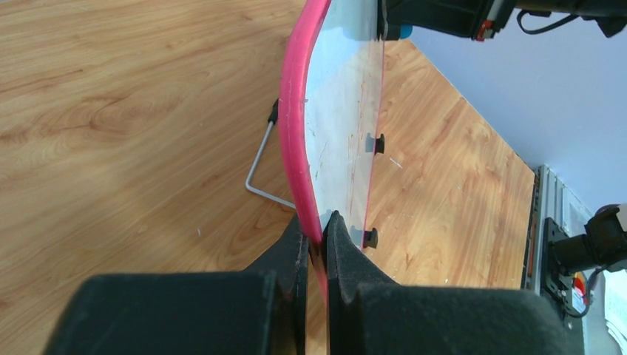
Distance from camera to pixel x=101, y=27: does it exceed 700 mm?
no
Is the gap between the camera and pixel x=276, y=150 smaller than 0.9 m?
yes
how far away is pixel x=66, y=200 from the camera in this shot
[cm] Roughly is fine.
roughly 25 cm
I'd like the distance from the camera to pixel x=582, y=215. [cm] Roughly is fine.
roughly 81 cm
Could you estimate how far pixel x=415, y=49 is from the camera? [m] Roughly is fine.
roughly 0.74 m
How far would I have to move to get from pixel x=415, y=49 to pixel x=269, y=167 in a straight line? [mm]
roughly 551 mm
